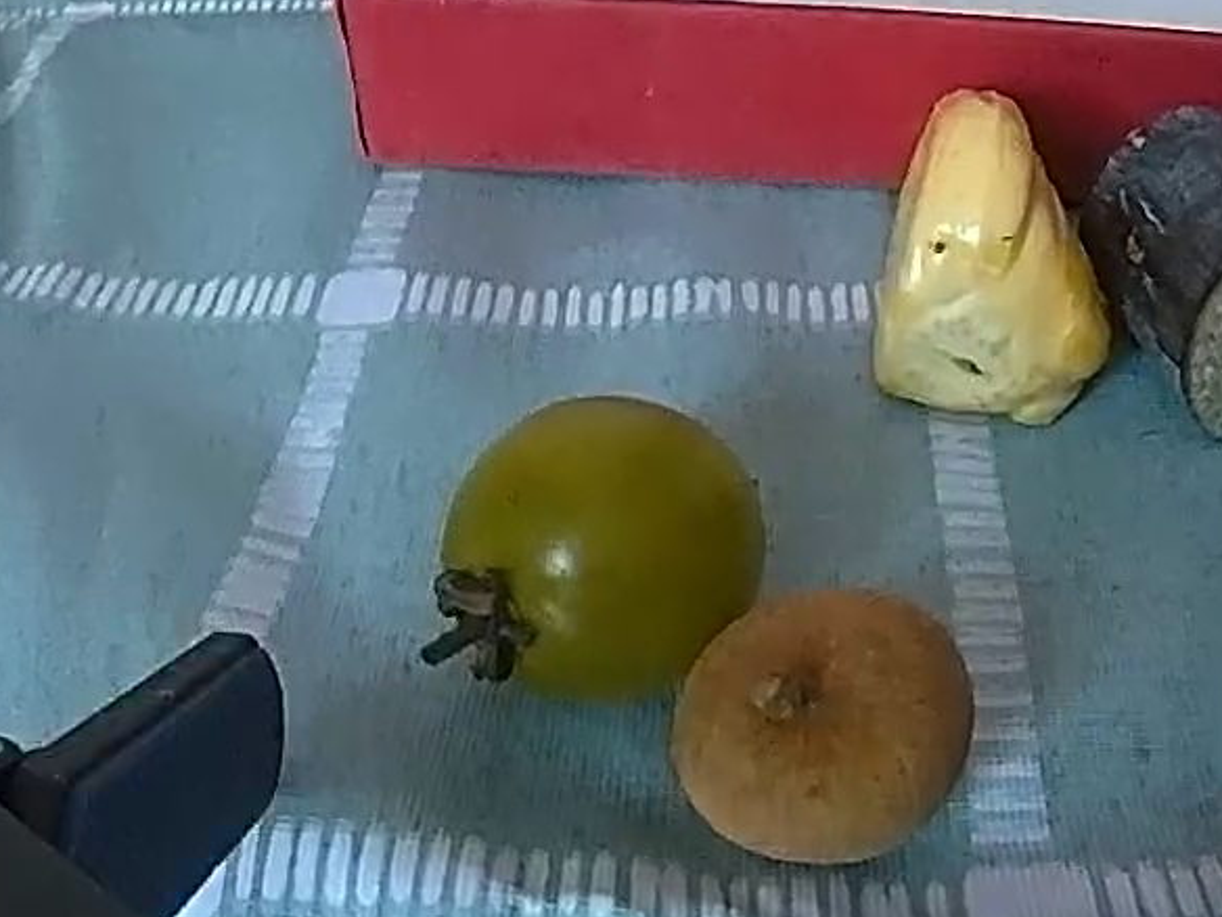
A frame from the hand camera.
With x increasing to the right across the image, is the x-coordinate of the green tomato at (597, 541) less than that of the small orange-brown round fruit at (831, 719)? yes
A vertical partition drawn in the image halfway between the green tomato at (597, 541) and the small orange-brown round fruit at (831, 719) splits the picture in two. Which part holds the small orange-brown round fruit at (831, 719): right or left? right
